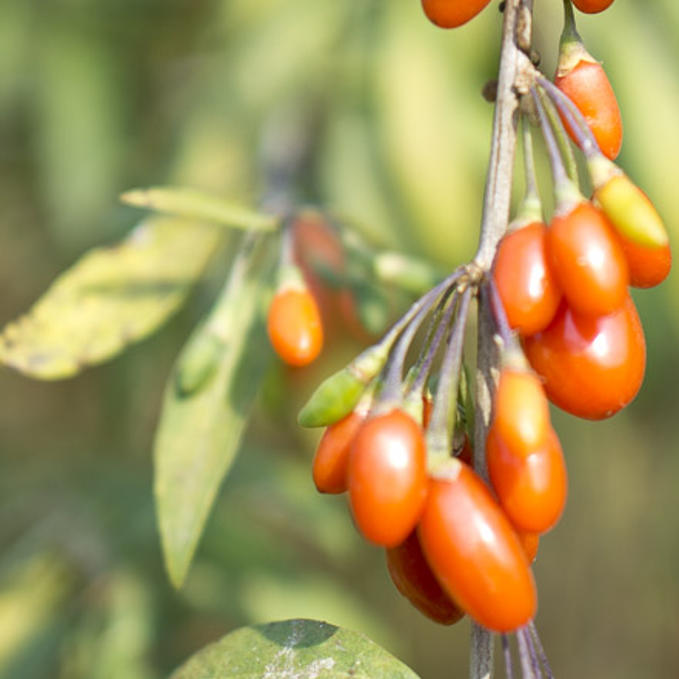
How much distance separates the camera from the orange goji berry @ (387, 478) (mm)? The distance from the camera to the orange goji berry @ (387, 478) is 205mm.
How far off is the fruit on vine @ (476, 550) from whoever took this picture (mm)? Measured from the camera, the fruit on vine @ (476, 550) is 203mm away.
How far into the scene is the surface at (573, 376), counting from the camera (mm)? From where the picture was taken, the surface at (573, 376) is about 212mm away.
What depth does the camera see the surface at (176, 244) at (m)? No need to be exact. The depth of the surface at (176, 244) is 0.29m.
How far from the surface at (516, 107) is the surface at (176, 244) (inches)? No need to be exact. The distance from the surface at (176, 244) to the surface at (516, 107) is 3in.
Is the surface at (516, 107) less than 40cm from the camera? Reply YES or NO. YES
